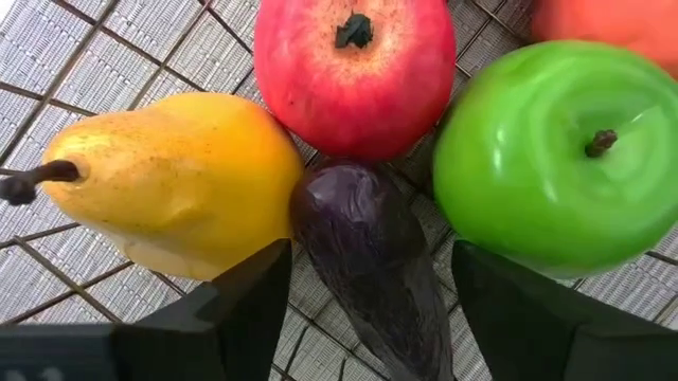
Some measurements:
Which way would a fan aimed from the red fruit at pixel (355, 69) at the green apple at pixel (551, 148) push the air, left or right as seen by the camera?
right
Where should a robot be, right or left of the green apple at pixel (551, 148), to pull it away from the side edge of the picture it's nearest?
left
